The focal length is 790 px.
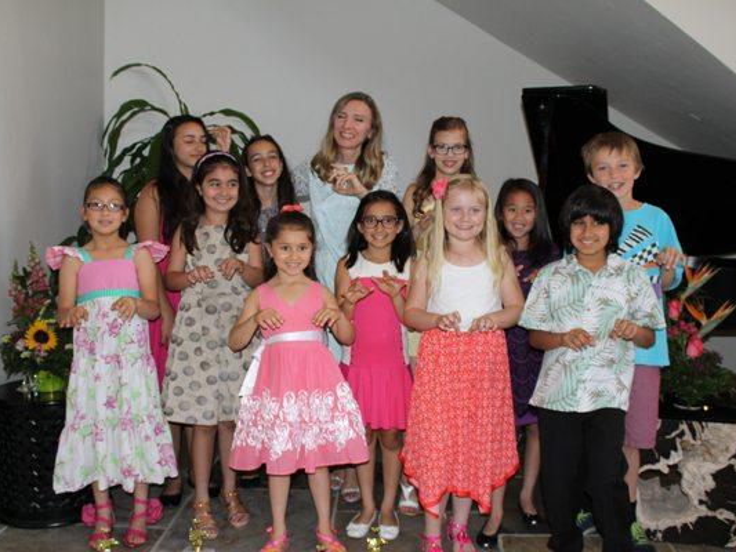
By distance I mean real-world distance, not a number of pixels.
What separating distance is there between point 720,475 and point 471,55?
2969 millimetres

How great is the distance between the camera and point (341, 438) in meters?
2.57

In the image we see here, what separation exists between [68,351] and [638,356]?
2.06 metres

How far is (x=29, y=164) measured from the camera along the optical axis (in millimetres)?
3566

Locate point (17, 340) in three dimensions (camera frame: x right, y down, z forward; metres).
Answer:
(-1.31, 0.24, 2.97)

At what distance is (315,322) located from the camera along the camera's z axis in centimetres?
258

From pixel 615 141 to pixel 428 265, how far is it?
2.64ft

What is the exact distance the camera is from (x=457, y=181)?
2.61 m

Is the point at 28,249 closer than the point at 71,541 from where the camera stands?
No

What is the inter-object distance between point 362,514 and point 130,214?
2.13 m

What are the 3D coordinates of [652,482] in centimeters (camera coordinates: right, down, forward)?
(102, 74, 285)

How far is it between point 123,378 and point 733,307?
7.91 ft

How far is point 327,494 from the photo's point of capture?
2.69 meters

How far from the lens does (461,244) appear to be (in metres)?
2.63

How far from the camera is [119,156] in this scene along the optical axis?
437 cm

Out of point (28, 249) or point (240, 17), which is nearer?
point (28, 249)

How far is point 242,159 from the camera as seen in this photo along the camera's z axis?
3.36 metres

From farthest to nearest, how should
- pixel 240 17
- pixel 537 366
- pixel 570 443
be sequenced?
pixel 240 17 > pixel 537 366 > pixel 570 443

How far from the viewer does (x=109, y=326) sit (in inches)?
107

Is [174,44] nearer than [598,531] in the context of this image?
No

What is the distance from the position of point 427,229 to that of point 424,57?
2372mm

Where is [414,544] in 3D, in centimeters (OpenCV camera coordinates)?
(17, 95, 281)

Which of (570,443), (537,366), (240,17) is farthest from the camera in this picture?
(240,17)
